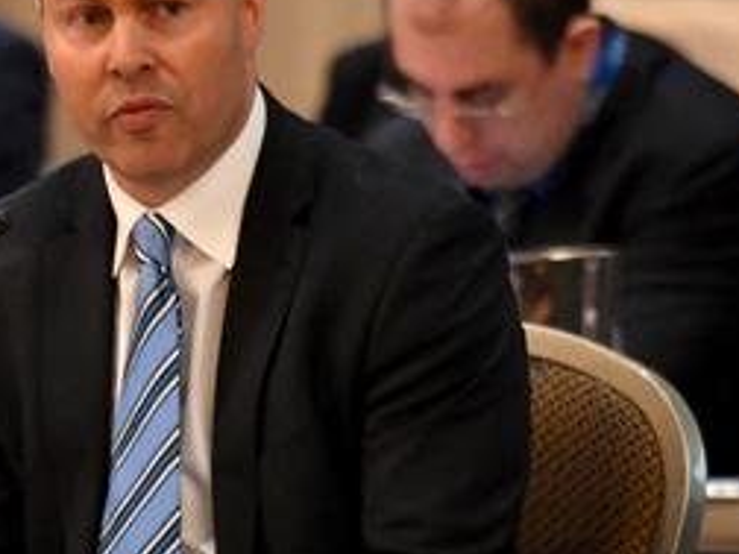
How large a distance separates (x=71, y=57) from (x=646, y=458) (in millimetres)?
716

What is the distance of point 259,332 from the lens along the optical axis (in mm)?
7726

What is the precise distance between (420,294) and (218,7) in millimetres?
364

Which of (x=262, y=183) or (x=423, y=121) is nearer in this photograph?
(x=262, y=183)

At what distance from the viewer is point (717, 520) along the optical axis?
9.34m

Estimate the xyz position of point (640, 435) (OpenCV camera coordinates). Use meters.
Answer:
(0.27, 0.16, 8.02)

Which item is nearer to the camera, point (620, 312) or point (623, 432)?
point (623, 432)

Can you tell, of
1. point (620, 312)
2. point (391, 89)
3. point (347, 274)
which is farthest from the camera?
point (391, 89)

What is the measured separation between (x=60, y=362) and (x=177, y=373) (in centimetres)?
15

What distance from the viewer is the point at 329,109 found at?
14206 millimetres

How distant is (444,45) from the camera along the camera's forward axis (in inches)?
429

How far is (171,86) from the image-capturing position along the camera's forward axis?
7.76m

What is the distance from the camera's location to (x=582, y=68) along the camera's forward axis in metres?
11.1

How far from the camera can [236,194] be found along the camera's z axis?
788 cm

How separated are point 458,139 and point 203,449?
318 cm

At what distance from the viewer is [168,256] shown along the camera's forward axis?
7.86 meters

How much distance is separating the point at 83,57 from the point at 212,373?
335mm

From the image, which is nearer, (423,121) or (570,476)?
(570,476)

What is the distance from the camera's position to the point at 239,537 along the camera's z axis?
765 centimetres

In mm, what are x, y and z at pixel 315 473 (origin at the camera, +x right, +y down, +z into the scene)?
(-52, 188, 7645)

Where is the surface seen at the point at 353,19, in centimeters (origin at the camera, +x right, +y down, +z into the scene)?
(-4, -57, 1746)

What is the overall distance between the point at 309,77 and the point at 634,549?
9663mm

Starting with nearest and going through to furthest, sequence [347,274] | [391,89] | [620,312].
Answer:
[347,274]
[620,312]
[391,89]
